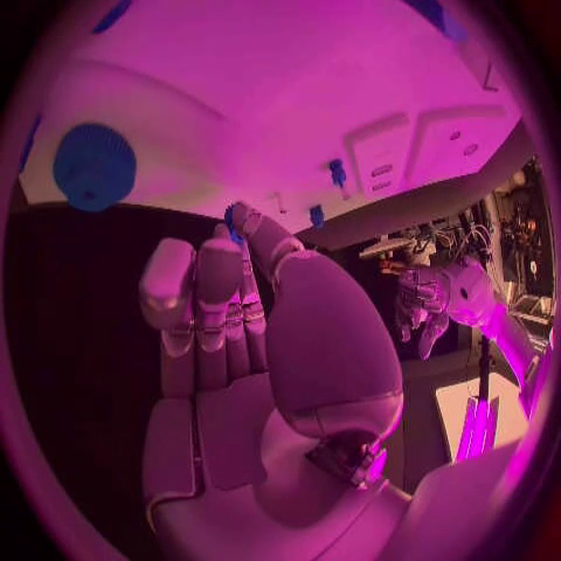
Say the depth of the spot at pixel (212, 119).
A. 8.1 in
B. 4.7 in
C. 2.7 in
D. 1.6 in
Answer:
C. 2.7 in
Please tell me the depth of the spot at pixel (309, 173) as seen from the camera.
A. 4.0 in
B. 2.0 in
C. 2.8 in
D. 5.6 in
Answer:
D. 5.6 in
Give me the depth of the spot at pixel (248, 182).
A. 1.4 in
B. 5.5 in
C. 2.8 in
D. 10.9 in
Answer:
B. 5.5 in
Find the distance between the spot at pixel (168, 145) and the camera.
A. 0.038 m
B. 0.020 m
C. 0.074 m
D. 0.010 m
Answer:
C. 0.074 m
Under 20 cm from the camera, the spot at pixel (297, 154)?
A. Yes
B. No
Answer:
A. Yes
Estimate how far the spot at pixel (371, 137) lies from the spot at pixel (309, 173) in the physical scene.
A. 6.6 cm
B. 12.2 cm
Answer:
A. 6.6 cm
